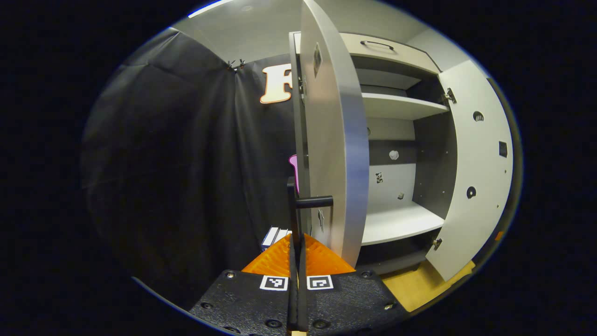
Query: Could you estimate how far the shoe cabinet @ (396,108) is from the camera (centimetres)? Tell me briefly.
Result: The range from the camera to the shoe cabinet @ (396,108) is 32.4 cm.
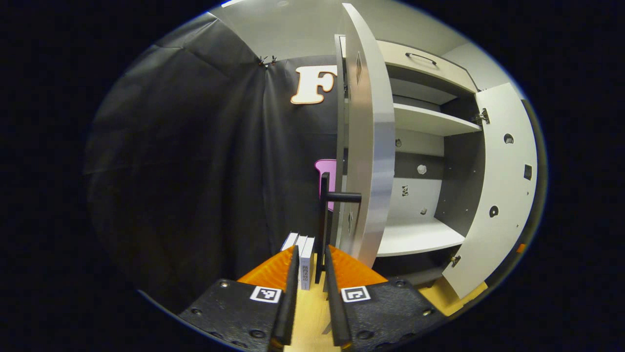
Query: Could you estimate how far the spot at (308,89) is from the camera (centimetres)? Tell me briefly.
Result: The range from the camera to the spot at (308,89) is 65.2 cm.
